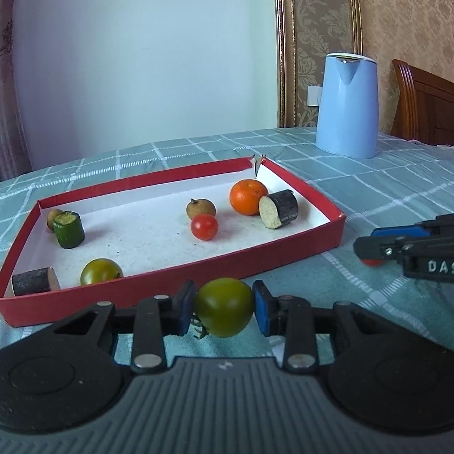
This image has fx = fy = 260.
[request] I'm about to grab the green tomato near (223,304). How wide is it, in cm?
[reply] ~3.1 cm
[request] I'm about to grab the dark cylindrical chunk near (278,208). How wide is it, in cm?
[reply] ~4.0 cm
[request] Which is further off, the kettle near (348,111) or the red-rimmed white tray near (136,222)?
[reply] The kettle
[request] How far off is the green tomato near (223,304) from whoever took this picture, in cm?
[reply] ~12.6 cm
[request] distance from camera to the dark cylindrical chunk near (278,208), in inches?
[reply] ~9.8 in
